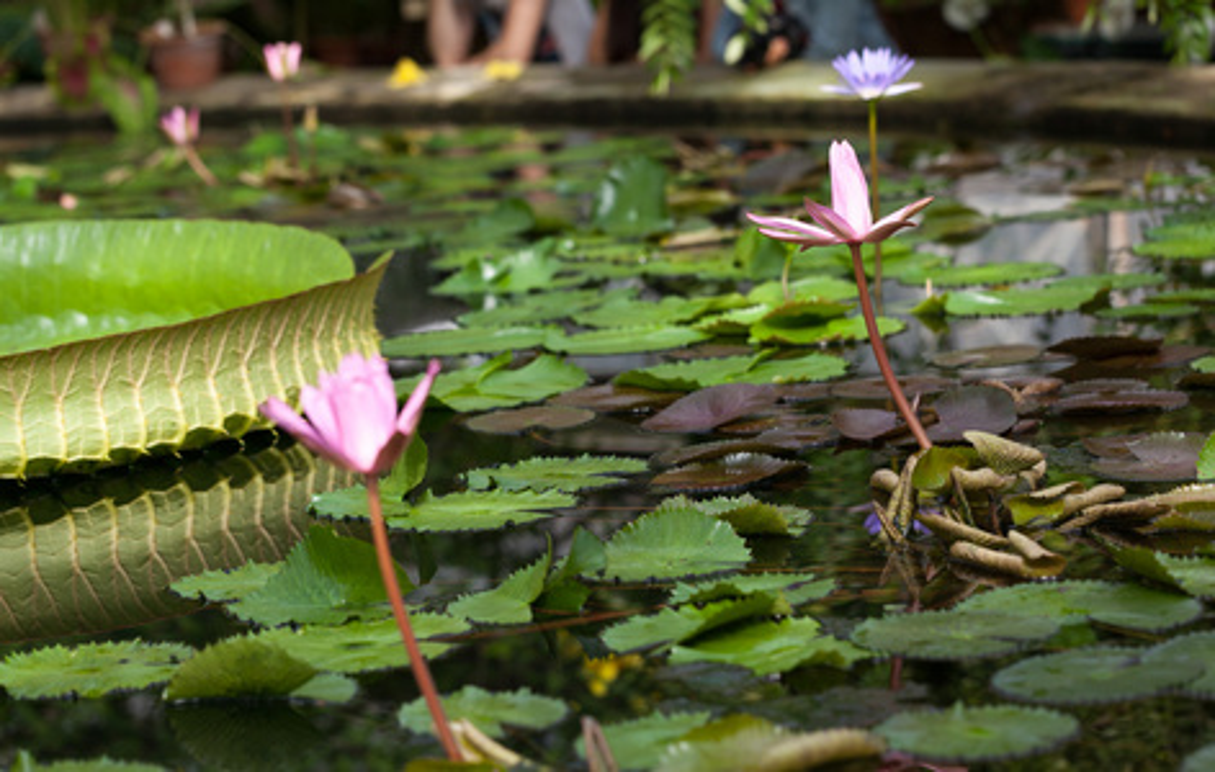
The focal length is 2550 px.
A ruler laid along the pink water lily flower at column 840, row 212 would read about 0.5 feet.
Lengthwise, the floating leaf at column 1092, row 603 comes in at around 0.6 feet.
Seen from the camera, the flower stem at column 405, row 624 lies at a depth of 5.5 feet.
